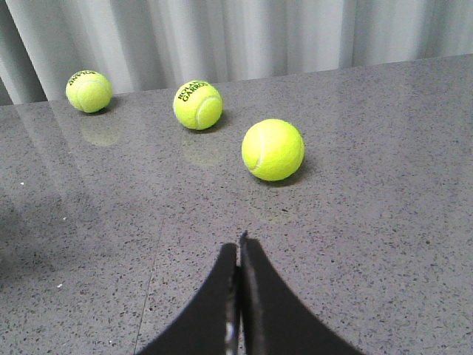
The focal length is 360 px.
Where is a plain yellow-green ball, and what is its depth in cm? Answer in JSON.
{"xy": [273, 143], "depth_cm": 36.7}
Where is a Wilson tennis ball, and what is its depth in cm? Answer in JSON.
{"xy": [197, 105], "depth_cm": 47.6}
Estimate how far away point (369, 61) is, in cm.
67.2
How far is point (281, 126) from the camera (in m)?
0.376
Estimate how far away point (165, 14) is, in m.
0.613
